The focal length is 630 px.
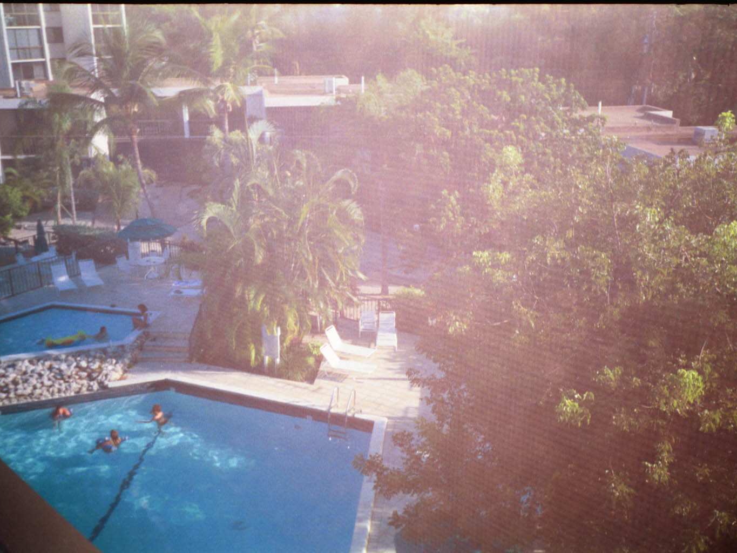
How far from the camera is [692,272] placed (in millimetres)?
5557

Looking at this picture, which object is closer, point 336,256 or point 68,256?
point 336,256

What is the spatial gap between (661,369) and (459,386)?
2215 millimetres

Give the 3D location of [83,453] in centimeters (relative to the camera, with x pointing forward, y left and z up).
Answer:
(1113, 504, -314)

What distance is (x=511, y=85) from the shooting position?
1780 cm

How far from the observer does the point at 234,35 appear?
87.4 feet

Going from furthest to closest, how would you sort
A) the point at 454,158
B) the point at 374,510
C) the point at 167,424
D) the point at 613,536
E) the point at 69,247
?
1. the point at 69,247
2. the point at 454,158
3. the point at 167,424
4. the point at 374,510
5. the point at 613,536

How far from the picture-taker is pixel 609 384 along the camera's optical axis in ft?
17.7

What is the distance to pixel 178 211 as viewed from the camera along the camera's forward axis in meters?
25.3

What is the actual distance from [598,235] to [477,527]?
318cm

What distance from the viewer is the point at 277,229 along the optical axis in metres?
13.1

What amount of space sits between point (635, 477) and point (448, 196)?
29.1 feet

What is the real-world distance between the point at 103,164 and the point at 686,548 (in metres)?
20.5

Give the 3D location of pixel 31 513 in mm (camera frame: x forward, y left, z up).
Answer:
(910, 489, -345)

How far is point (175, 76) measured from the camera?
23826mm

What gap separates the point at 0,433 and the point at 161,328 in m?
3.96

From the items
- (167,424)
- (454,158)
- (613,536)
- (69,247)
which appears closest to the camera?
(613,536)

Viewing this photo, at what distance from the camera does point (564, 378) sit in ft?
19.3

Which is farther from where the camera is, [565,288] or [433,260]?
[433,260]

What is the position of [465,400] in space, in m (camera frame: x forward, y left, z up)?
(6.93, -1.05, -1.35)

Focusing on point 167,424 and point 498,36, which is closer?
point 167,424

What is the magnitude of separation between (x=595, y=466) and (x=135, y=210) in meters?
19.1

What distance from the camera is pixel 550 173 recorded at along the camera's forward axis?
9.65 m
